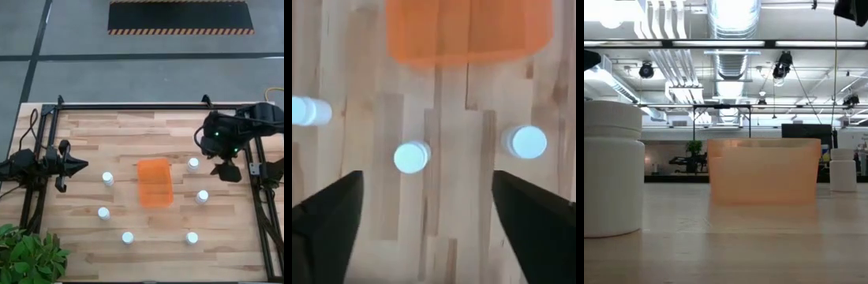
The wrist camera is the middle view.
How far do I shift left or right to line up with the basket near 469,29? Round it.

0.07 metres to the right

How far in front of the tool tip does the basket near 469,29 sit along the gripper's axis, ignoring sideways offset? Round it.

roughly 0.29 metres

